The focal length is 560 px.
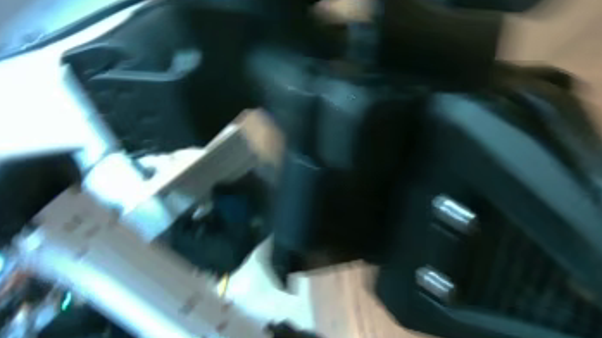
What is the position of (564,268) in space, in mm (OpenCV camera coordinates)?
(57, 21, 114)

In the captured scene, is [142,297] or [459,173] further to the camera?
[142,297]

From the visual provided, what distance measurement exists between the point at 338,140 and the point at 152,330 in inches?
13.21

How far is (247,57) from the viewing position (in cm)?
23.2

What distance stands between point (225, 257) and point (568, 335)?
9.248ft

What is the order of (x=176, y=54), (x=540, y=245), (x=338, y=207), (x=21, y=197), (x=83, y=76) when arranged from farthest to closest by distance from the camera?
(x=21, y=197) → (x=83, y=76) → (x=176, y=54) → (x=338, y=207) → (x=540, y=245)

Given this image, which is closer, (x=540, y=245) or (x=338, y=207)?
(x=540, y=245)

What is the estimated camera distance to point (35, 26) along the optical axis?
9.502 ft

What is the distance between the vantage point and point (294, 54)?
198 mm

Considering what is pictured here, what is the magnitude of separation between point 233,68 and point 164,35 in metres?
0.029

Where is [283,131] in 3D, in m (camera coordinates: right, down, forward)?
(-0.004, -0.009, 0.141)

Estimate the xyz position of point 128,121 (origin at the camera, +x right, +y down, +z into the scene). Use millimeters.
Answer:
(-74, -21, 258)

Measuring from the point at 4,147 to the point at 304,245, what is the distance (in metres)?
0.285

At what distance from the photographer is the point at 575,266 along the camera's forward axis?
4.34 inches

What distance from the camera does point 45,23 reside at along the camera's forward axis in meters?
2.889

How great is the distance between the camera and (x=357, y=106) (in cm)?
12.4

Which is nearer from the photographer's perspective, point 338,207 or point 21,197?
point 338,207

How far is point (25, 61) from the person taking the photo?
0.303 m

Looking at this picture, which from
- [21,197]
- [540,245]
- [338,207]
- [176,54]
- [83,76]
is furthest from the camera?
[21,197]

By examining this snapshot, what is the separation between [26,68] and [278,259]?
0.701ft

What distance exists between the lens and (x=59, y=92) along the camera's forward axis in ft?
0.980

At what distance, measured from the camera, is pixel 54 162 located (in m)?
0.445

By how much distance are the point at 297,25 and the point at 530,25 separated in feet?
2.996
